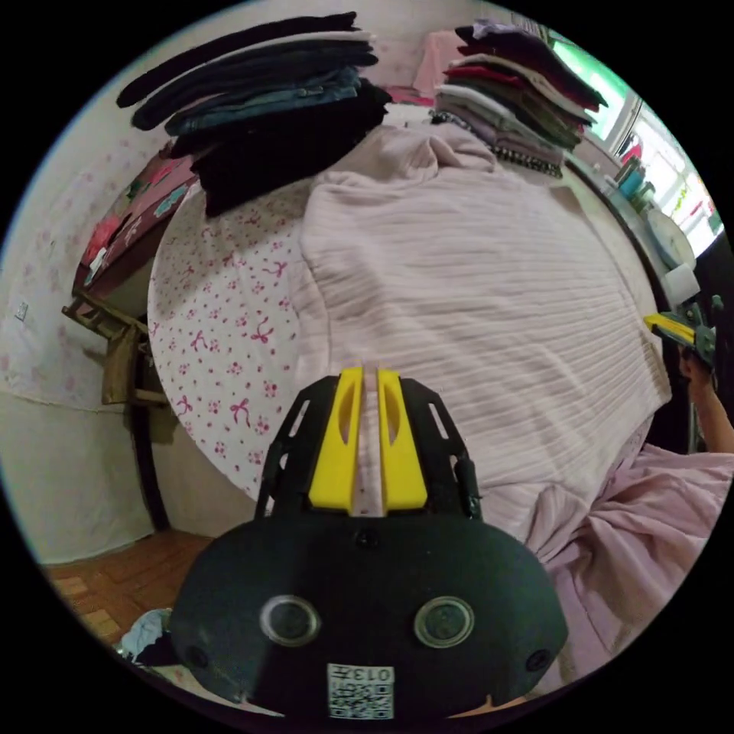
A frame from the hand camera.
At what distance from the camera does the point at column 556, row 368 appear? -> Estimated at 8.1in.
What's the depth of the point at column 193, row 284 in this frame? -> 10.3in, roughly.
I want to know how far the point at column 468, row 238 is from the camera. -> Somewhere near 9.7in.
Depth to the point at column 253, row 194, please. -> Close to 11.2in.
